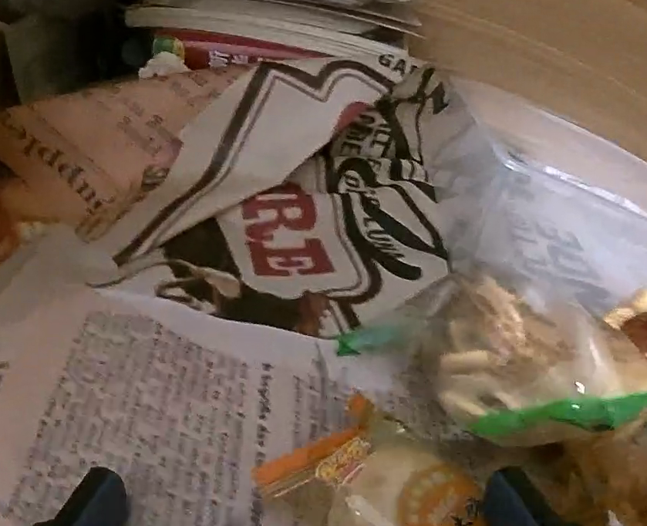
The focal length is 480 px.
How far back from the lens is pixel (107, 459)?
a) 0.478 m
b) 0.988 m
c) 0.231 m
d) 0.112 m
d
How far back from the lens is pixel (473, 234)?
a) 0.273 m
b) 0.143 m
a
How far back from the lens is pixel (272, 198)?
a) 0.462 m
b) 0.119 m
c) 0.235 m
c
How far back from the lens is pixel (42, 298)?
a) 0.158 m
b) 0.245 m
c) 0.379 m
a
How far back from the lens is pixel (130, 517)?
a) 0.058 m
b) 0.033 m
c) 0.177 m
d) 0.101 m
d
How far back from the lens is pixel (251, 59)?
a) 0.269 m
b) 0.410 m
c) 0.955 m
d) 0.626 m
a
